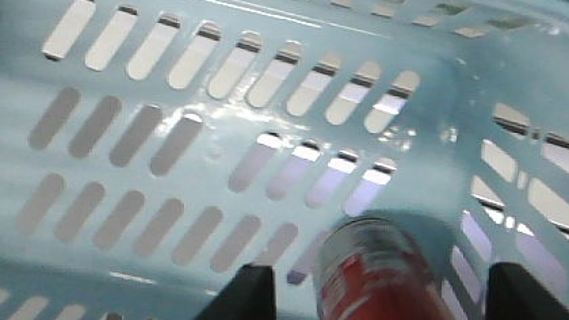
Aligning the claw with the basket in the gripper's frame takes 7.1 centimeters left and 0.2 centimeters up.
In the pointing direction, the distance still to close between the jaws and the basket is 18.4 centimeters.
